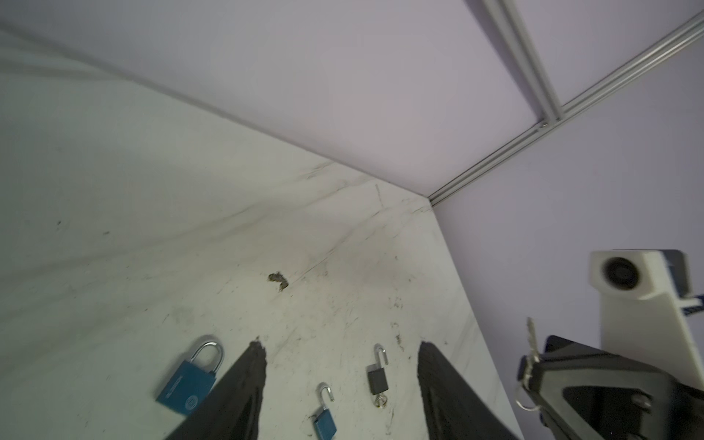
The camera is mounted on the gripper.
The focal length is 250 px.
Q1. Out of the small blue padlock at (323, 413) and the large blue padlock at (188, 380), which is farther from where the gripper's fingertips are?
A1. The small blue padlock

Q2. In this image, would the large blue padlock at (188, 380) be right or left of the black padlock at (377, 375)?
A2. Left

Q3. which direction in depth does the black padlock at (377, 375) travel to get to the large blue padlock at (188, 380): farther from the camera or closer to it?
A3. Closer

